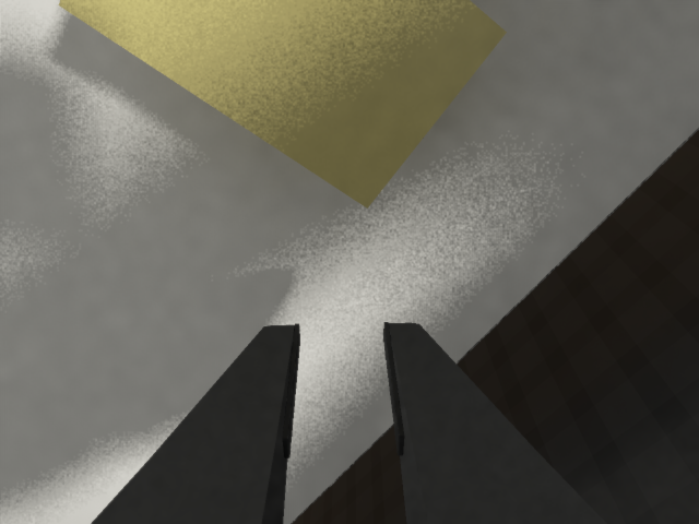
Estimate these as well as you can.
Prompt: Depth-wise, the spot at (x=616, y=169) or the block at pixel (x=312, y=70): which comes first? Tell me briefly.
Response: The block at pixel (x=312, y=70) is closer to the camera.

Prompt: Compare the depth of the spot at (x=224, y=127) and the spot at (x=352, y=278); which is closer to the camera? Tell me briefly.
Response: The spot at (x=224, y=127) is in front.

Prompt: the depth at the spot at (x=434, y=63) in centimetres? Tell me briefly.
Response: I'd say 9.0cm.

Prompt: How far back from the lens is the spot at (x=653, y=158) in centimetres? Tell me briefly.
Response: Estimated at 14.2cm.

Prompt: Camera-to-spot at (x=329, y=348) range in centimetres? Tell me briefly.
Response: The spot at (x=329, y=348) sits about 17.6cm away.

Prompt: What's the camera's distance to the spot at (x=623, y=403) in centimetres? Tell me briefly.
Response: Roughly 16.8cm from the viewpoint.

